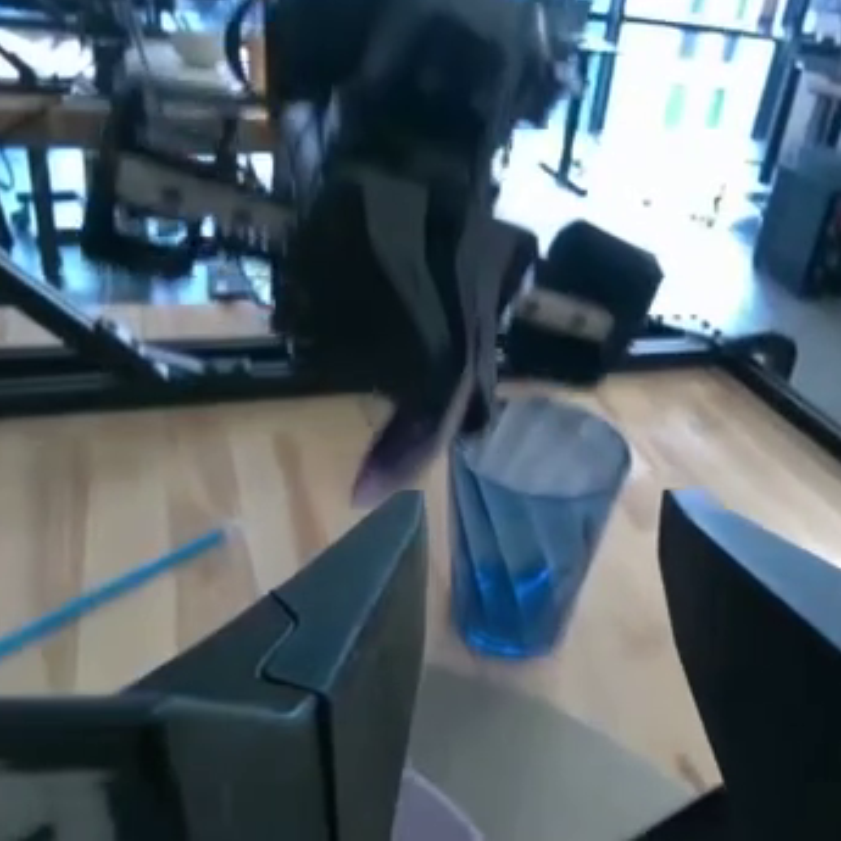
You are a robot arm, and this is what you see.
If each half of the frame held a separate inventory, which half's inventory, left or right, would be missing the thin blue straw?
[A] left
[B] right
[B]
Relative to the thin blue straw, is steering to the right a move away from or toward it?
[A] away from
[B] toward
[A]
